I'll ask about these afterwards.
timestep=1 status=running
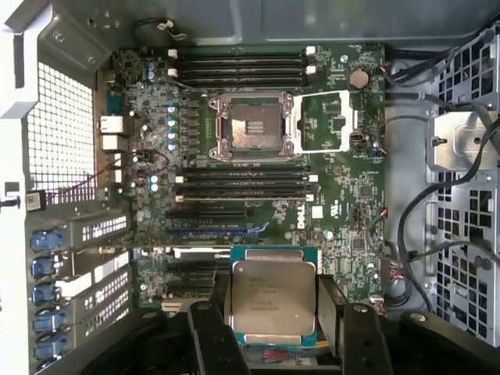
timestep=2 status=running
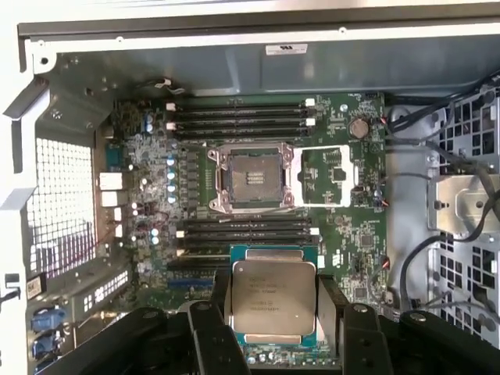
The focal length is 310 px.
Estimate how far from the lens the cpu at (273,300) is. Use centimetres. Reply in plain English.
The cpu at (273,300) is at a depth of 15.9cm.
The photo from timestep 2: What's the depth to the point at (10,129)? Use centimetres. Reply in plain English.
The distance between the lens and the point at (10,129) is 20.9cm.
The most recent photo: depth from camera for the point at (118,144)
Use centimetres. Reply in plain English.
Seen from the camera, the point at (118,144) lies at a depth of 34.2cm.
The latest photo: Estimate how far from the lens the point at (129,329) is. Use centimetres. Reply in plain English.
The z-distance from the camera to the point at (129,329) is 9.3cm.
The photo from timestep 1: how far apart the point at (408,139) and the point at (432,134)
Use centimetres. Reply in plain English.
The straight-line distance between the point at (408,139) and the point at (432,134) is 9.4cm.
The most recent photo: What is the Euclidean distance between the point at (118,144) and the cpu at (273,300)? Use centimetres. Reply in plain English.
The distance of the point at (118,144) from the cpu at (273,300) is about 26.5cm.
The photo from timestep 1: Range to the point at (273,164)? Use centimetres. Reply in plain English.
The depth at the point at (273,164) is 34.4cm.
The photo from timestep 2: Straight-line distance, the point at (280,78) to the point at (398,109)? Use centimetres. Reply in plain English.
The straight-line distance between the point at (280,78) and the point at (398,109) is 15.2cm.
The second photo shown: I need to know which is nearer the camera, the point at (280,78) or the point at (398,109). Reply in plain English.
For the point at (280,78) versus the point at (398,109), closer to the camera is the point at (280,78).
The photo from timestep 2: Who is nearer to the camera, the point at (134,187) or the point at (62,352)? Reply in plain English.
Between the point at (134,187) and the point at (62,352), the lens is nearest to the point at (62,352).
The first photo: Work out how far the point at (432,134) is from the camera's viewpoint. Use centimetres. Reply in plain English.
From the lens, the point at (432,134) is about 26.5cm away.
